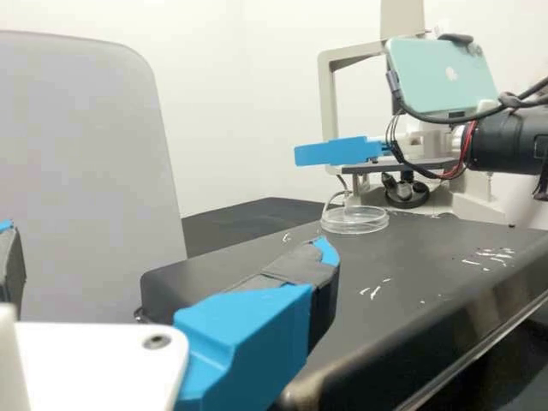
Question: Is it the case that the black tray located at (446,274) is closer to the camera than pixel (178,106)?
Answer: yes

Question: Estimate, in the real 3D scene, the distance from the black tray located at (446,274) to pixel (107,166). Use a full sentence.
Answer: The distance separating the black tray located at (446,274) and pixel (107,166) is roughly 32.4 centimetres.

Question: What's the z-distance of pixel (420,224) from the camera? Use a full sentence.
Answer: The range from the camera to pixel (420,224) is 42.6 centimetres.

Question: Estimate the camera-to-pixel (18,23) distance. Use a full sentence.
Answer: From the viewpoint of this photo, pixel (18,23) is 87.8 centimetres away.

